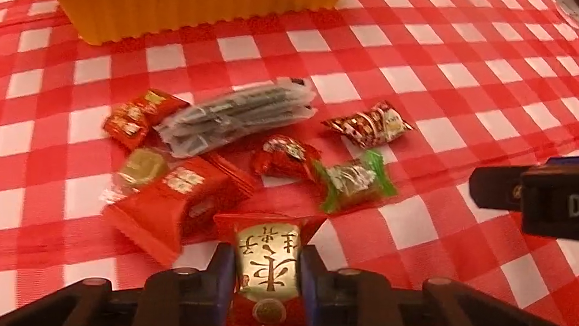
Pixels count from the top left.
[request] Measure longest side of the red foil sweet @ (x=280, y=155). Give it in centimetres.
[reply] close to 3.2 centimetres
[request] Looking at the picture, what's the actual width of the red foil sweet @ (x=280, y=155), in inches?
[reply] My estimate is 0.9 inches.
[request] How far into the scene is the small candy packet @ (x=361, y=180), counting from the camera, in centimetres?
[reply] Estimated at 21.5 centimetres.
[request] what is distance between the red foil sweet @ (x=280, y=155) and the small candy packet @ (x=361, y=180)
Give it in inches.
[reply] Around 1.8 inches.
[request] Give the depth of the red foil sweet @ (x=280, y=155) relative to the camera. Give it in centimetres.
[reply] Somewhere near 22.0 centimetres.
